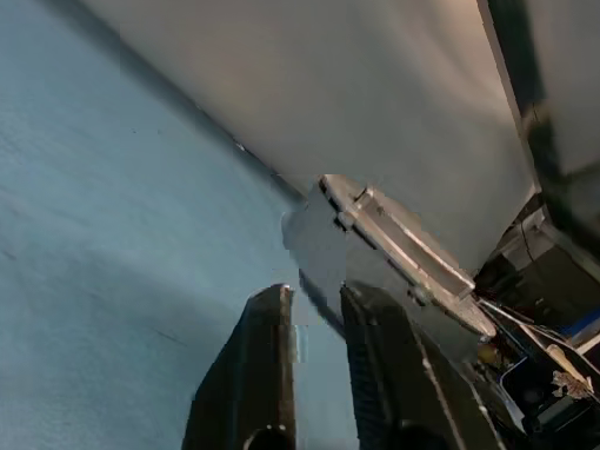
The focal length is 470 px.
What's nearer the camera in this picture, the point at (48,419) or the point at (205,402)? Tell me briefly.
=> That would be the point at (205,402).
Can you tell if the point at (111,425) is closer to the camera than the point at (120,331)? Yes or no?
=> Yes.
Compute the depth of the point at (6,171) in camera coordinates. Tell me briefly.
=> Its depth is about 0.209 m.
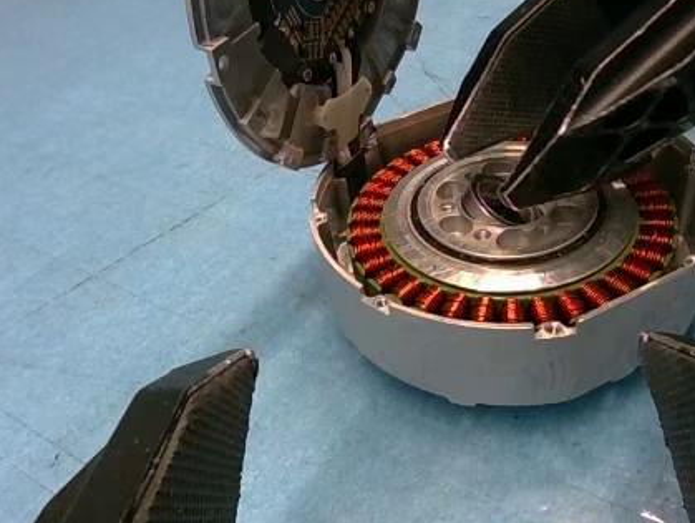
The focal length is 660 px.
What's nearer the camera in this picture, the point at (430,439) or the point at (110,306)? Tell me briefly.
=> That would be the point at (430,439).
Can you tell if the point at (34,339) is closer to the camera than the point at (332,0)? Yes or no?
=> No.
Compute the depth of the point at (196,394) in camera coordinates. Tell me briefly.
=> Its depth is about 0.084 m.
